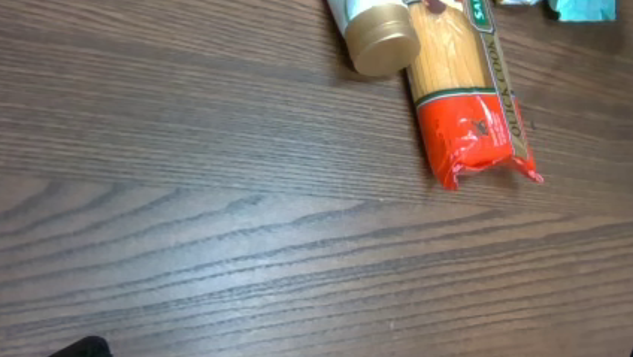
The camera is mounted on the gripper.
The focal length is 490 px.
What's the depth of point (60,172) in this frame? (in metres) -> The depth is 0.278 metres.
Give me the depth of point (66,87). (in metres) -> Looks like 0.292 metres.
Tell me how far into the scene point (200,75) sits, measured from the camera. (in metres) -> 0.317 metres or so.
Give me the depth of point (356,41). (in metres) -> That's 0.325 metres.
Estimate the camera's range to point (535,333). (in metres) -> 0.335 metres from the camera.
